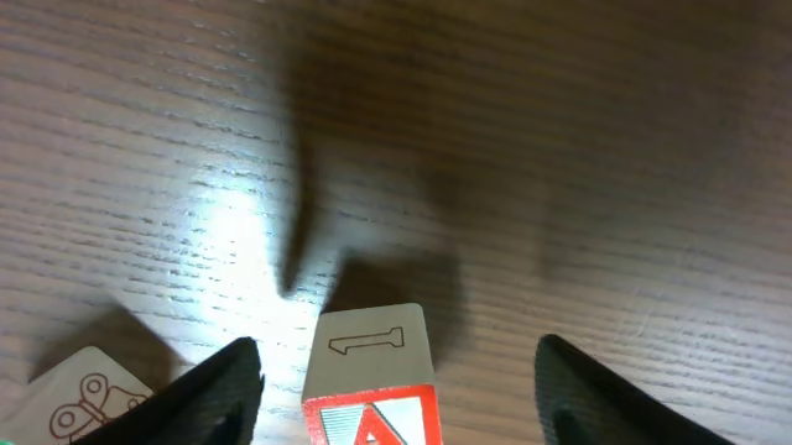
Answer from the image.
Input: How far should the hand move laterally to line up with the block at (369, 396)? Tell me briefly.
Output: Approximately 5 mm to the left.
